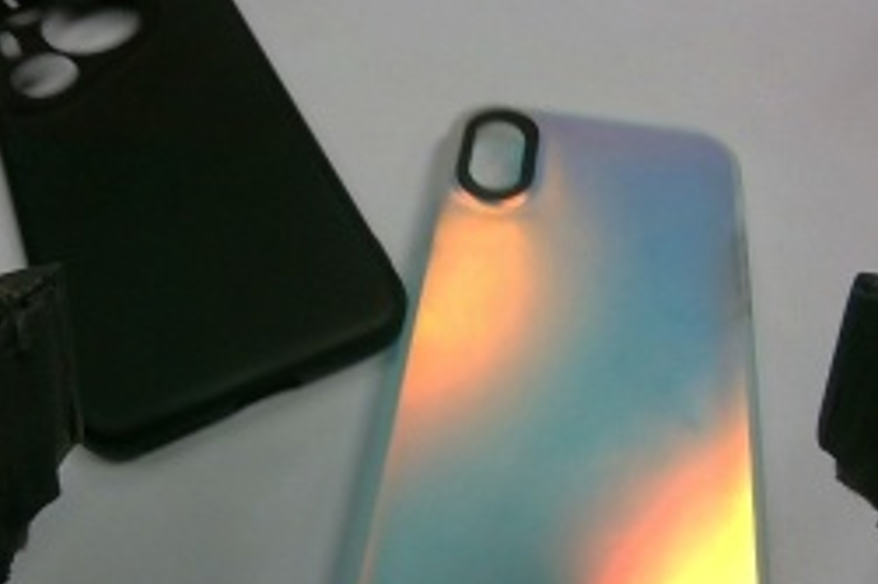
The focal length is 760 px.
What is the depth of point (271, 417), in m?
0.164
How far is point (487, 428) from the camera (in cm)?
16.0
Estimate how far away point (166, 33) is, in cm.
22.1
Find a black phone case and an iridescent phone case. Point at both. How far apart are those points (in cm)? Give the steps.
Black phone case: pixel (180, 194), depth ≈ 18.7 cm
Iridescent phone case: pixel (554, 564), depth ≈ 14.3 cm
Offset in the image plane ≈ 11.1 cm
Depth offset = 18.7 - 14.3 = 4.4 cm
Distance = sqrt(offset in the image plane^2 + depth offset^2) = sqrt(11.1^2 + 4.4^2) = 11.9 cm
